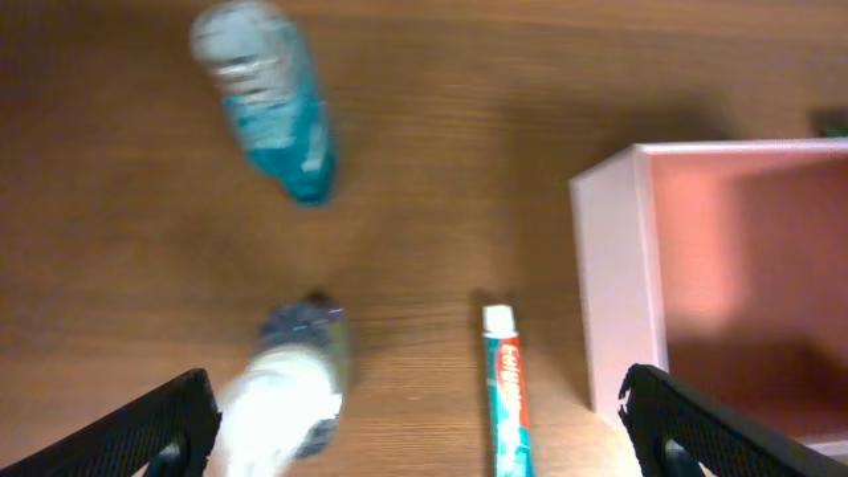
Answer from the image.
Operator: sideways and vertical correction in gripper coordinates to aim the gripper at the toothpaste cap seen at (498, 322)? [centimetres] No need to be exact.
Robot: Move the gripper 6 cm to the right and 13 cm down.
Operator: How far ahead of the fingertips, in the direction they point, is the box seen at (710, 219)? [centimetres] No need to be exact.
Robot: Around 27 cm to go.
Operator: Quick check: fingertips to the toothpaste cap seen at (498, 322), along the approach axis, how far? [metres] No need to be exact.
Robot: Approx. 0.19 m.
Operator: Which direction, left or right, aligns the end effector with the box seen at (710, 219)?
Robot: I'm going with right.
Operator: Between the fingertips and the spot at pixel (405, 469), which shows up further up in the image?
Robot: The fingertips are further up in the image.
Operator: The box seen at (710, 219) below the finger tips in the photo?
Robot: No.
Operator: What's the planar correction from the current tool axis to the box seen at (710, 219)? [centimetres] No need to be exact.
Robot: To line the gripper up with the box seen at (710, 219) in its own frame, it should move 24 cm to the right and 7 cm down.
